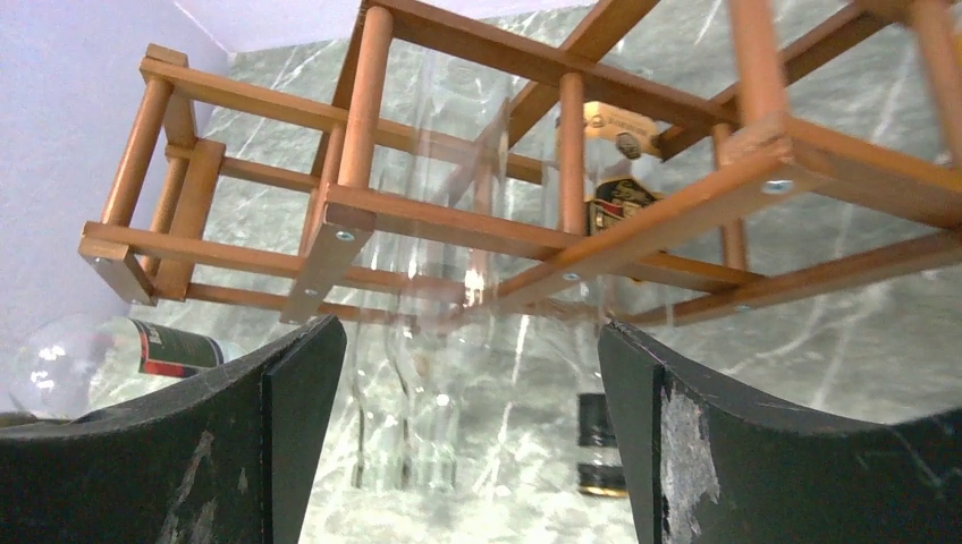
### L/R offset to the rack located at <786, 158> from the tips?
3.4 inches to the right.

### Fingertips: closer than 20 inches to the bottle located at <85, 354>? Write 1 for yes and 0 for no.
1

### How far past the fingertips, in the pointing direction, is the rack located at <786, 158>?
~1.1 inches.

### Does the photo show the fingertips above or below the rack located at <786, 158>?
Below.

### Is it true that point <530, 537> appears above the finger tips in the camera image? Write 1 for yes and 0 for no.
0.

